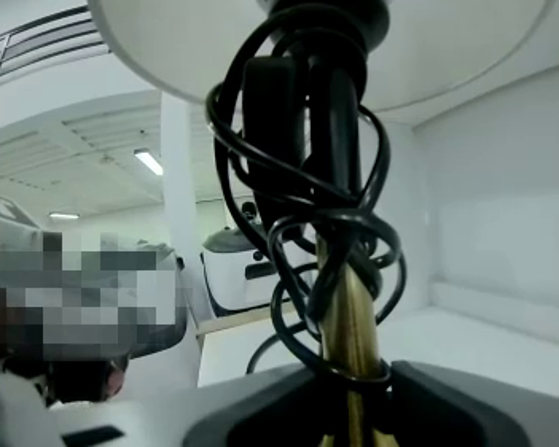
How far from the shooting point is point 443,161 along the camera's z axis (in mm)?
472

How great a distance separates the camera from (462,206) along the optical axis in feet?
1.42

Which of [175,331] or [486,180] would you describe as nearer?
[486,180]

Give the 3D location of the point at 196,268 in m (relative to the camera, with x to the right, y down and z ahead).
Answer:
(-0.632, 0.325, 1.845)

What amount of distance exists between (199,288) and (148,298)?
0.68 m

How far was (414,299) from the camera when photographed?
0.51 meters

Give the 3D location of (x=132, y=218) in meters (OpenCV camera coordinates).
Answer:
(-3.176, -0.137, 5.160)

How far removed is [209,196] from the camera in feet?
14.83

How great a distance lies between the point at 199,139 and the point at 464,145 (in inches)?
134.46

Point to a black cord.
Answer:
[304, 182]

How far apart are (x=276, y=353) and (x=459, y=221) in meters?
0.52

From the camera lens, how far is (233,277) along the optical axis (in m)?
1.20

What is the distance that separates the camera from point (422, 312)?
0.49 metres

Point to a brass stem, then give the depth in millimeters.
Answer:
[347, 318], 86 millimeters

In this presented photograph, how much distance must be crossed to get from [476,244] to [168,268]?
1264 mm

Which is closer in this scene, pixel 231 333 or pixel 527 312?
pixel 527 312

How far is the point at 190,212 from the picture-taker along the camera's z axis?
1933 mm

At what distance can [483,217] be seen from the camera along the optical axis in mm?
380
